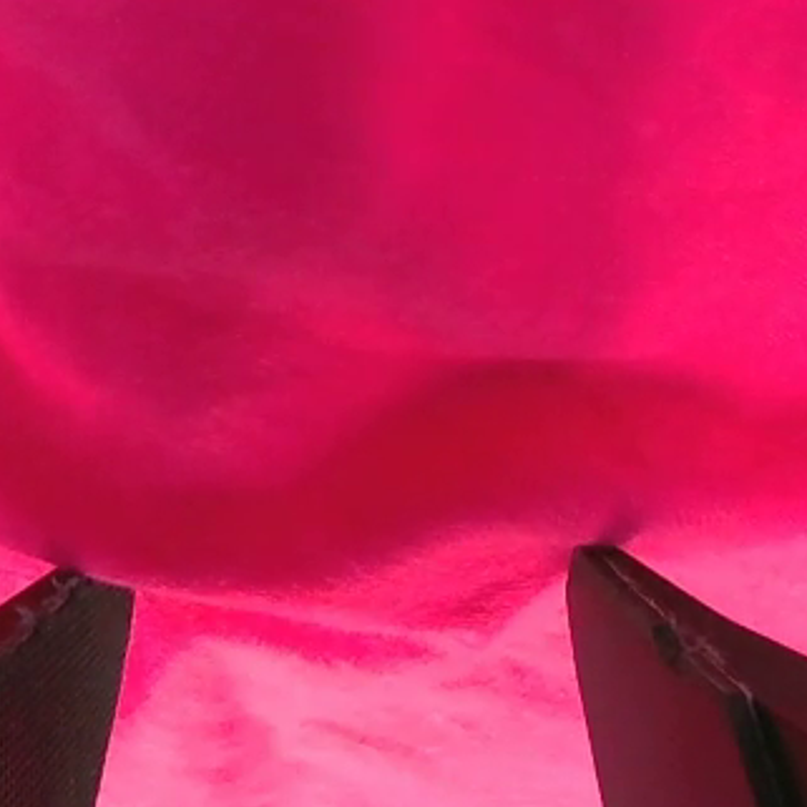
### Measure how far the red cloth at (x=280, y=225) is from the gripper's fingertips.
5.8 centimetres

